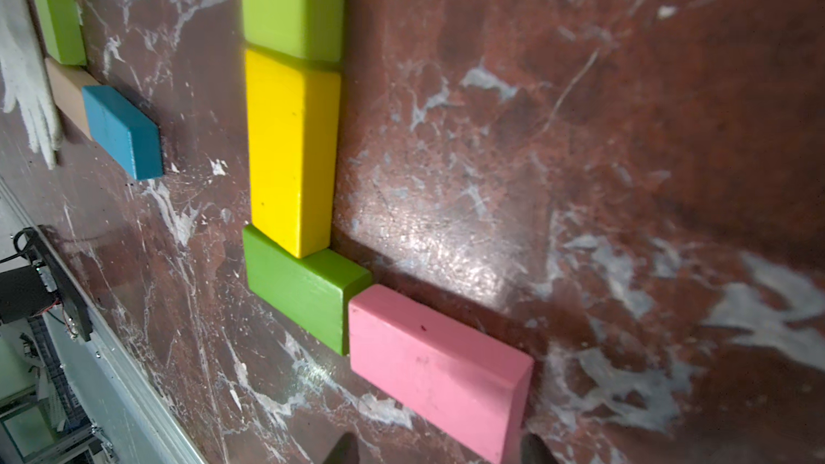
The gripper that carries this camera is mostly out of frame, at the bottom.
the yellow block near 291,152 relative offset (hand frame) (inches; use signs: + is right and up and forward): [-1.9, +2.3, +2.1]
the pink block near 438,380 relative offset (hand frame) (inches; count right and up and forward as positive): [+0.0, +0.2, +0.7]
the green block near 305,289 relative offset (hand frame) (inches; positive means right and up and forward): [-2.0, +0.4, +2.0]
